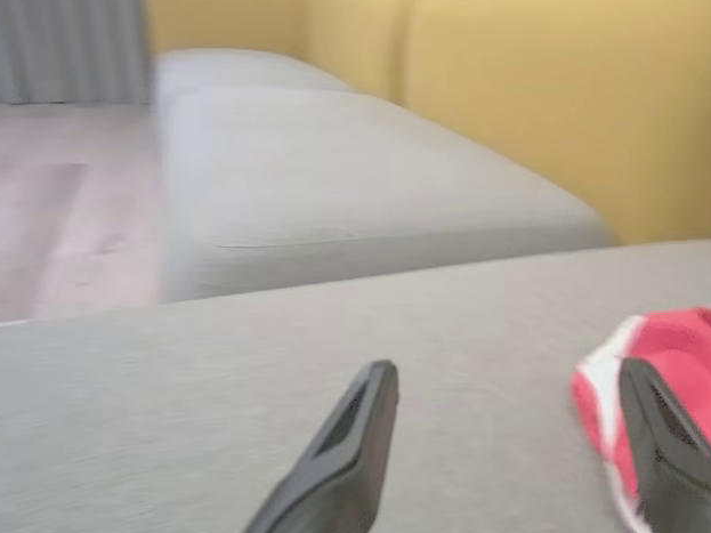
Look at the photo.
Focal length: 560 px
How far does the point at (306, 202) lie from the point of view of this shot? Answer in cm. I'd estimate 68.6 centimeters.
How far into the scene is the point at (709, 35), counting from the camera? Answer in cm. It's about 63.2 centimeters away.
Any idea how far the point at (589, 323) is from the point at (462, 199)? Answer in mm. About 396 millimeters.
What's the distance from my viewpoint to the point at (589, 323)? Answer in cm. Close to 34.2 centimeters.
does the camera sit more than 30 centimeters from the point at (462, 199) yes
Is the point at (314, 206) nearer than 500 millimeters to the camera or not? no
